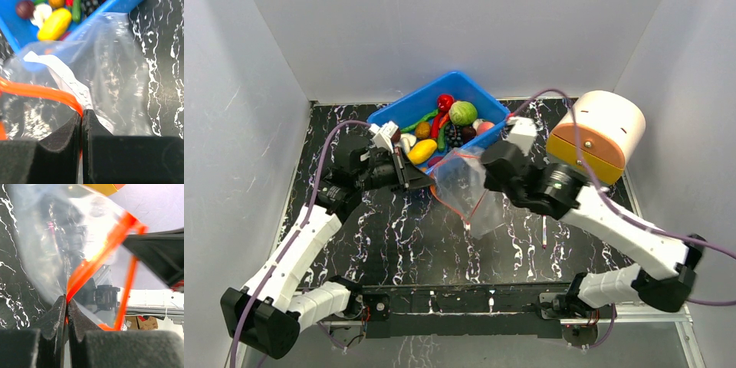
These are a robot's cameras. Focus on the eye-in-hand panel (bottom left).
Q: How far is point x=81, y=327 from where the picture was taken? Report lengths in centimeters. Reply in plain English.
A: The distance from the camera to point x=81, y=327 is 8 cm.
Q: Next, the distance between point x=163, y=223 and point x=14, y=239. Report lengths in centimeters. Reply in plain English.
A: Taking depth into account, point x=163, y=223 and point x=14, y=239 are 57 cm apart.
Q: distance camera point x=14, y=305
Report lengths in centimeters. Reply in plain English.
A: From the viewpoint of this photo, point x=14, y=305 is 38 cm away.
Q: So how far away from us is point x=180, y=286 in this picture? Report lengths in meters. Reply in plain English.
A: From where the picture was taken, point x=180, y=286 is about 0.22 m away.
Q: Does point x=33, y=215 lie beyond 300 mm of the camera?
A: Yes
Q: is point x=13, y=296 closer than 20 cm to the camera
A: No
